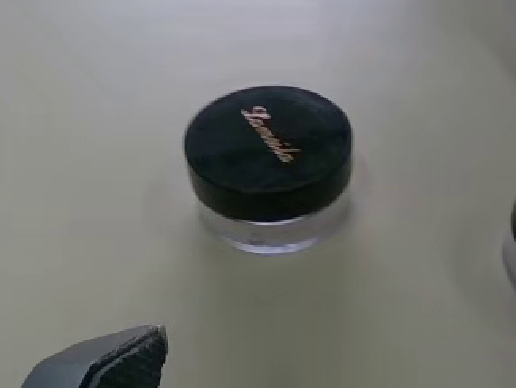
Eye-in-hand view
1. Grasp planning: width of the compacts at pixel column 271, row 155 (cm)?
about 5cm
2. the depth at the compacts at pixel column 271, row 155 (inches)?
about 7in
